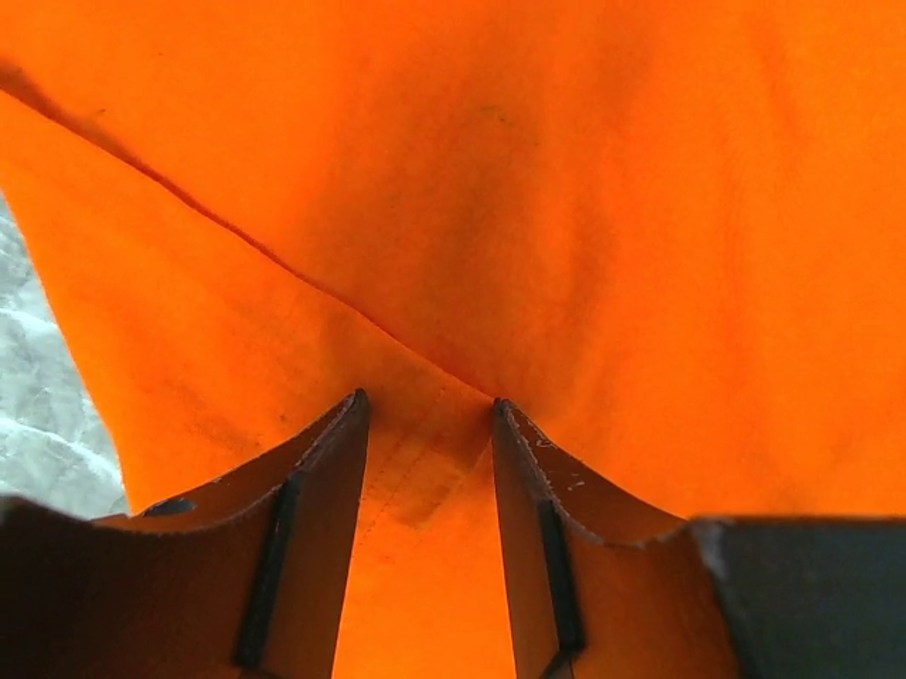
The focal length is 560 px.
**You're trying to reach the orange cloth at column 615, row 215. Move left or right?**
Right.

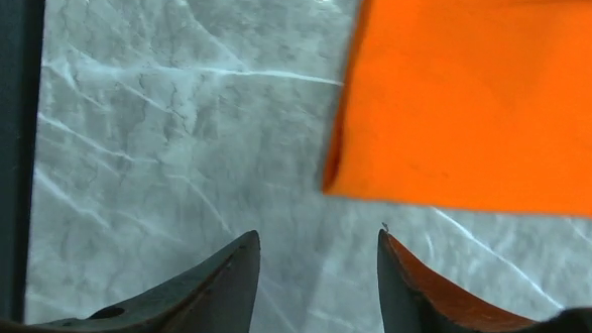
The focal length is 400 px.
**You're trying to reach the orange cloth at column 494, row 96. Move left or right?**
Right.

